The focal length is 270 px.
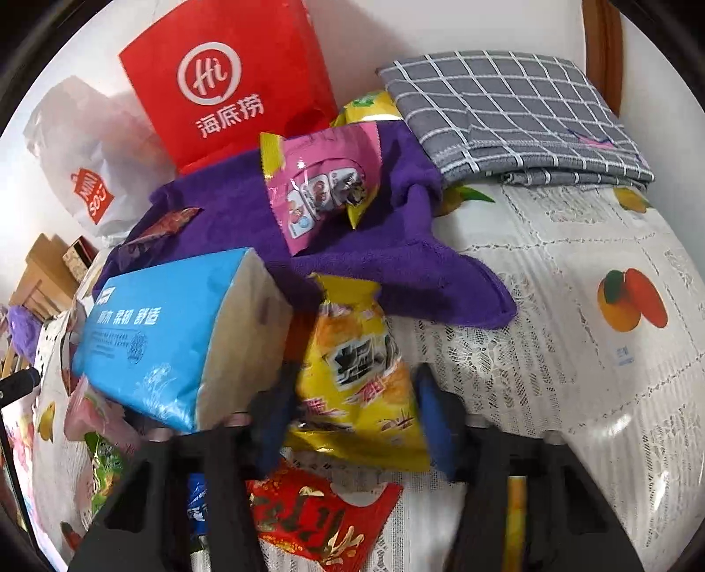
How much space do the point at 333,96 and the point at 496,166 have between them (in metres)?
0.27

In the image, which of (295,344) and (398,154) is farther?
(398,154)

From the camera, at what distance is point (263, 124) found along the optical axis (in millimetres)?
255

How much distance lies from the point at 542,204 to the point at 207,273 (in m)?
0.24

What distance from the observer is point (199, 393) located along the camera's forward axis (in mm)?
81

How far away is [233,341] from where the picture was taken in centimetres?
10.3

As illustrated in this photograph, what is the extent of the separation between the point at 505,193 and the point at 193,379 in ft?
0.81

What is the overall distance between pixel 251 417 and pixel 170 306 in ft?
0.22

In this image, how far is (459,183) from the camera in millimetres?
197

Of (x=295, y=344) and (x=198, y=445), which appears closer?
(x=198, y=445)

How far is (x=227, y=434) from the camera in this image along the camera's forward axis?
6.8 centimetres

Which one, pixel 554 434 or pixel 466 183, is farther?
pixel 466 183

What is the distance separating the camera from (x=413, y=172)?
16.6 cm

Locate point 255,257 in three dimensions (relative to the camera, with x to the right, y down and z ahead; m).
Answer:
(-0.050, -0.021, 0.124)

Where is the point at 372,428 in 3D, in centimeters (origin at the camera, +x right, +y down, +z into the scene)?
(0.5, 4.9, 9.4)

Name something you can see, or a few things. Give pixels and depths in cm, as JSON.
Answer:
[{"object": "pink packet", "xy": [322, 194], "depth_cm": 16.2}, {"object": "red packet", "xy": [317, 519], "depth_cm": 7.4}, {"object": "folded grey checked cloth", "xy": [507, 110], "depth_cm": 21.3}, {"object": "yellow snack packet", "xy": [353, 343], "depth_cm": 9.5}]

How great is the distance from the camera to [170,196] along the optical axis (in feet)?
0.95

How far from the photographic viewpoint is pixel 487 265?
15.4 centimetres
